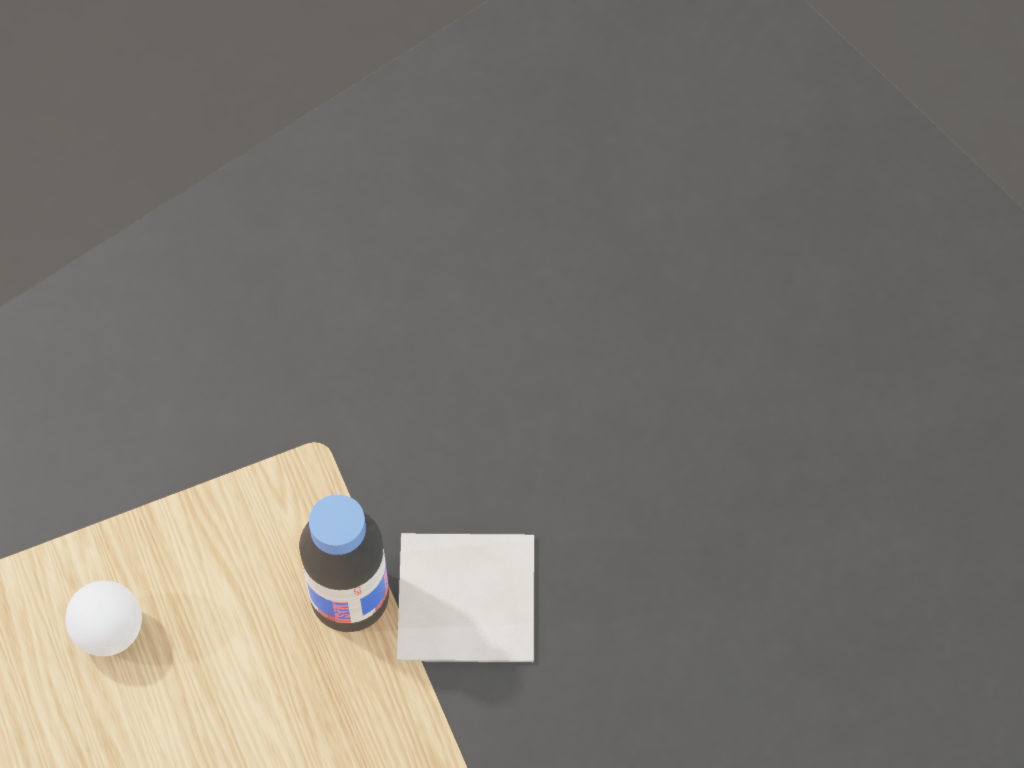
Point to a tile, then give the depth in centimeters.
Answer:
(466, 598), 124.8 centimeters

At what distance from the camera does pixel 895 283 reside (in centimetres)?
135.1

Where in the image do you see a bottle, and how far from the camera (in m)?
(344, 564), 1.166 m

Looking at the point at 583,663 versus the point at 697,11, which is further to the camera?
the point at 697,11

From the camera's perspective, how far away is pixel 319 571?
1.17m

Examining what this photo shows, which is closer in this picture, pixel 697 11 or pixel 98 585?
pixel 98 585

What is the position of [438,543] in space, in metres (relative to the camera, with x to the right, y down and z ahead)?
(-0.043, 0.094, 1.264)

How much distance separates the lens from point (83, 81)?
236.7cm

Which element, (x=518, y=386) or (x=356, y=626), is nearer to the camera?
(x=356, y=626)

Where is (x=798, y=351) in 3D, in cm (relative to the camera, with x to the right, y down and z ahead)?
(17.8, -2.0, 132.8)

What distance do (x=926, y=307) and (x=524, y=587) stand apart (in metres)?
0.32

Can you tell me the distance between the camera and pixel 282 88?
7.755 feet

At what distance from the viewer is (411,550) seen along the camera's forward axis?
1.26 metres

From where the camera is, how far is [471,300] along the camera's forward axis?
4.410 ft

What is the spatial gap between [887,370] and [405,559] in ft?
1.05

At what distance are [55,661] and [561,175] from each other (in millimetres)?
444

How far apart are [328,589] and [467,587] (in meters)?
0.10

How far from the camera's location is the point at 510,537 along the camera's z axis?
126.6 centimetres

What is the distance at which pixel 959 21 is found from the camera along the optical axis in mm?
2408
